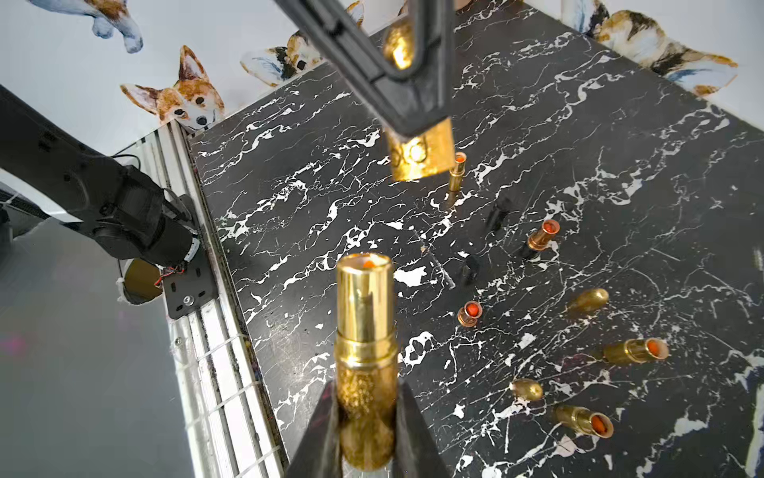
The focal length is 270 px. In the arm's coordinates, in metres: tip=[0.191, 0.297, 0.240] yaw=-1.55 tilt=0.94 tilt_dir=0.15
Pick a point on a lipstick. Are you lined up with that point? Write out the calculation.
Lipstick: at (363, 305)
Going straight down, the gripper lands at: (372, 394)
Offset right in the picture ≈ 0.004 m
Offset up in the picture ≈ 0.019 m
Picture right, in the arm's axes = (cos(yaw), sin(yaw)) = (cos(-1.55), sin(-1.55)) = (0.021, -1.000)
Picture up, in the arm's axes = (-sin(yaw), cos(yaw)) = (1.000, 0.021)
Move = offset right × picture right + offset up × picture up = 0.004 × (0.021, -1.000) + 0.019 × (1.000, 0.021) = (0.019, -0.004) m
Goal = tip + move = (0.191, 0.297) + (0.019, -0.004) = (0.210, 0.293) m
Length of the move = √(0.019² + (-0.004)²) = 0.019 m
Lined up (within 0.02 m)? 0.019 < 0.02, so yes
